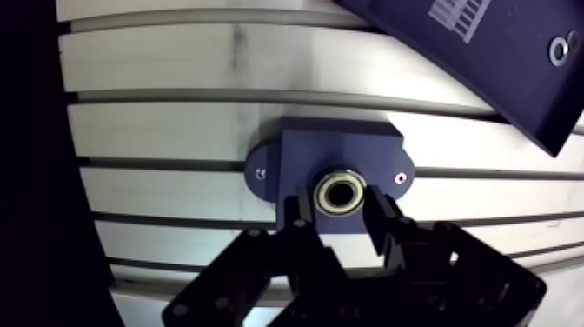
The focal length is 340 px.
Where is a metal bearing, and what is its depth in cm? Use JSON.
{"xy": [339, 190], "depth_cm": 20.6}
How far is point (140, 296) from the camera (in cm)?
27.3
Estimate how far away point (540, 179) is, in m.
0.243
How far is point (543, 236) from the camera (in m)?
0.278
